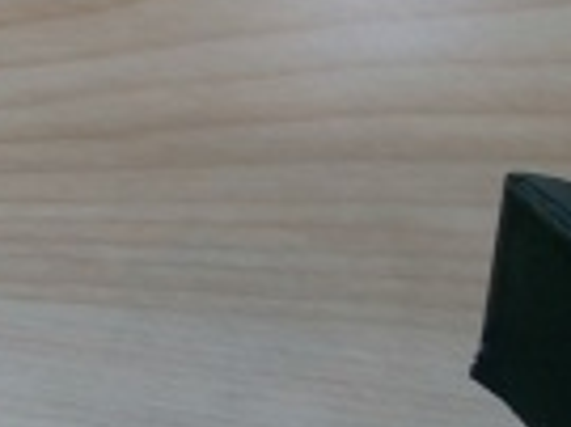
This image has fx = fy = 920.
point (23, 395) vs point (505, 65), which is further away point (505, 65)
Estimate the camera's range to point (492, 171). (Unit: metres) 0.156
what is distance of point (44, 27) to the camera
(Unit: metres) 0.170
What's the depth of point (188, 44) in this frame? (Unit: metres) 0.169
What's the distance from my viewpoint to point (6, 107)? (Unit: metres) 0.159
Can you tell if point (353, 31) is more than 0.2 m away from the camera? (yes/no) no
